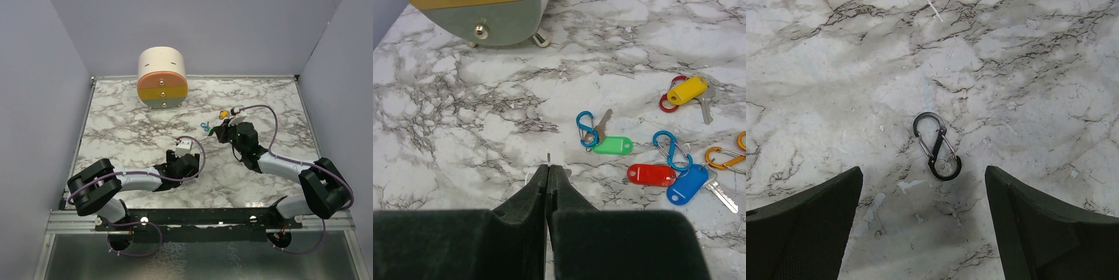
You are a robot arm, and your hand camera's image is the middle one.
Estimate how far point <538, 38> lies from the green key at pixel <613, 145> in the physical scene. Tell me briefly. The distance of the green key at pixel <613, 145> from point <538, 38> is about 21 centimeters.
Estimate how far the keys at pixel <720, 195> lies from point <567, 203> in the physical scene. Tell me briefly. The distance of point <567, 203> from the keys at pixel <720, 195> is about 21 centimeters.
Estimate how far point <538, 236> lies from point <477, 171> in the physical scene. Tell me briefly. The distance of point <477, 171> from point <538, 236> is about 28 centimeters.
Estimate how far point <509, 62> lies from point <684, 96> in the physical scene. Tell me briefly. The distance of point <684, 96> from point <509, 62> is about 27 centimeters.
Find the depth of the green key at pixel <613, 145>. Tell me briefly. The camera sees the green key at pixel <613, 145> at a depth of 27 centimeters.
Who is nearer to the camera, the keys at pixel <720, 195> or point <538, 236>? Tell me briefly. Looking at the keys at pixel <720, 195> and point <538, 236>, the camera sits closer to point <538, 236>.
